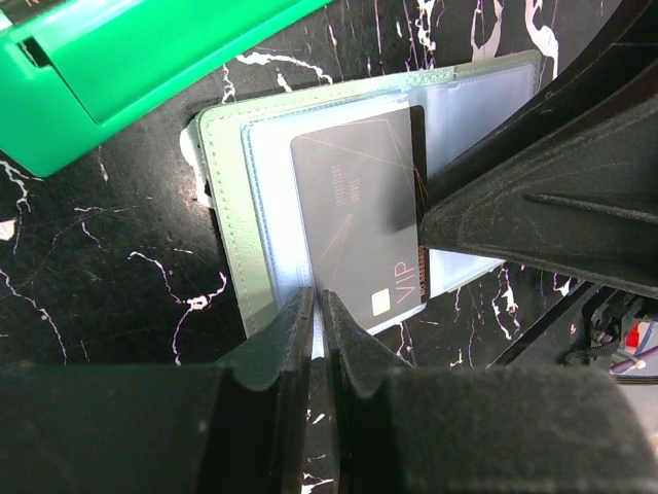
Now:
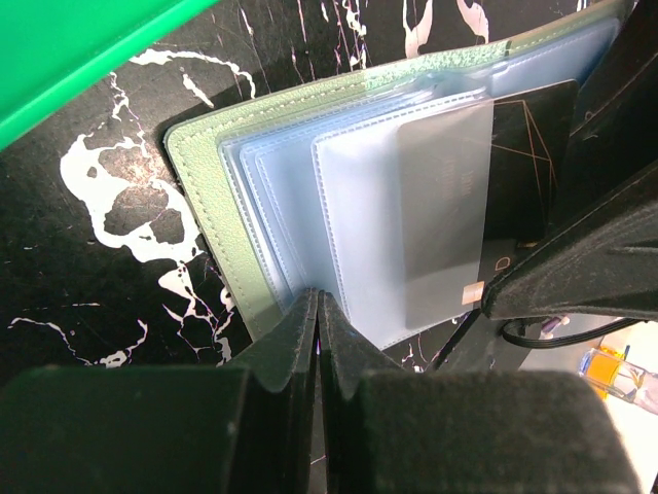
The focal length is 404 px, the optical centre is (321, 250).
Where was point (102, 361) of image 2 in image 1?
[189, 302]
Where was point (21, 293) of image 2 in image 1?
[139, 232]
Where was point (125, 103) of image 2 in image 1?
[232, 93]
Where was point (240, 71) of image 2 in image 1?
[323, 74]
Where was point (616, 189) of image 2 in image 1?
moved
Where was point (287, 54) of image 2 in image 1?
[363, 62]
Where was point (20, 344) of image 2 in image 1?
[133, 273]
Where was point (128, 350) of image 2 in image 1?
[209, 296]
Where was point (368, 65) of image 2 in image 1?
hidden
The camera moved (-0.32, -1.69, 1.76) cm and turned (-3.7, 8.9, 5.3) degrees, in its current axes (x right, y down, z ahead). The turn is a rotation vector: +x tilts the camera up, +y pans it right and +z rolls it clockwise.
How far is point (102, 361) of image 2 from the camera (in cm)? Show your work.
Match in image 1: (189, 302)
Lens distortion: small
Without the rotation = (189, 302) rotated by (3.7, -8.9, -5.3) degrees = (121, 294)
Shift in y = 294 − 361 = -67 px
Pixels from centre = 294 − 250 = 44 px
Depth = (focal length × move down − pixels from centre × move ahead) / shift = (404 × (-1.69) − 44 × 1.76) / (-67) = (-682.76 − 77.44) / (-67) = -760.2 / (-67) = 11.3 cm
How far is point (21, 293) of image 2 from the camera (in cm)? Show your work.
Match in image 1: (139, 232)
Lens distortion: small
Without the rotation = (139, 232) rotated by (3.7, -8.9, -5.3) degrees = (54, 225)
Shift in y = 225 − 293 = -68 px
Pixels from centre = 225 − 250 = -25 px
Depth = (focal length × move down − pixels from centre × move ahead) / shift = (404 × (-1.69) − (-25) × 1.76) / (-68) = (-682.76 − (-44)) / (-68) = -638.76 / (-68) = 9.4 cm
